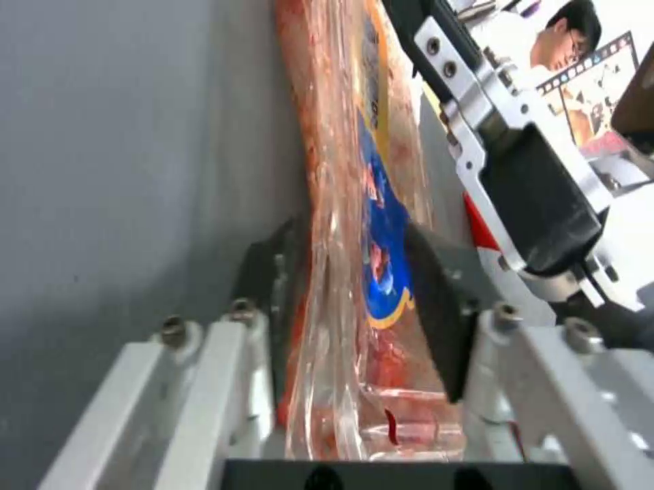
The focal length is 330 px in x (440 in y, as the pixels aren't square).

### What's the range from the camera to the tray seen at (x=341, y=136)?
around 127 millimeters

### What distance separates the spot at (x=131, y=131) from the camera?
around 89 millimeters

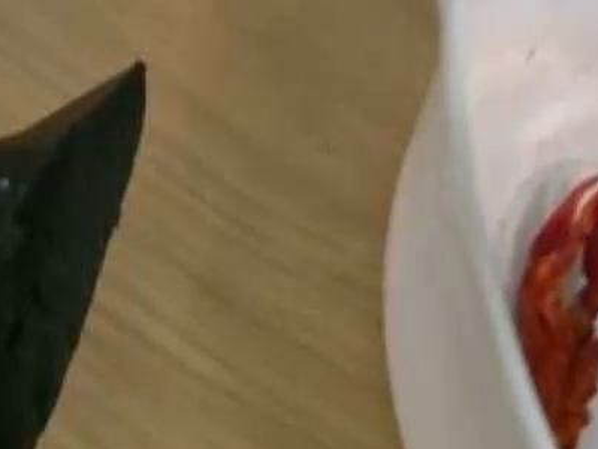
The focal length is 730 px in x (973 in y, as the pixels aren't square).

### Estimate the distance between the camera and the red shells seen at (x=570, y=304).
around 229 millimeters

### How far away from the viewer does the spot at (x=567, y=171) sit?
around 265 millimeters

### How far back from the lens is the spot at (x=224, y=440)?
around 208 millimeters

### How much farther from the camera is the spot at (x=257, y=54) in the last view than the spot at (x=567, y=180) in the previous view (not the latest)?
129 millimeters

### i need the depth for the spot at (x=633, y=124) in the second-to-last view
around 137 millimeters

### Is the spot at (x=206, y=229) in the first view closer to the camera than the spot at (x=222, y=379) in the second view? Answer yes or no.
yes

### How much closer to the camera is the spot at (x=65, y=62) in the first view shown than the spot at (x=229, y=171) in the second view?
152 millimeters

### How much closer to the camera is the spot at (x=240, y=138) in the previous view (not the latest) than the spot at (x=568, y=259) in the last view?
118 millimeters

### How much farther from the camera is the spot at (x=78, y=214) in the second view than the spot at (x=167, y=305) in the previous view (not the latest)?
23 millimeters

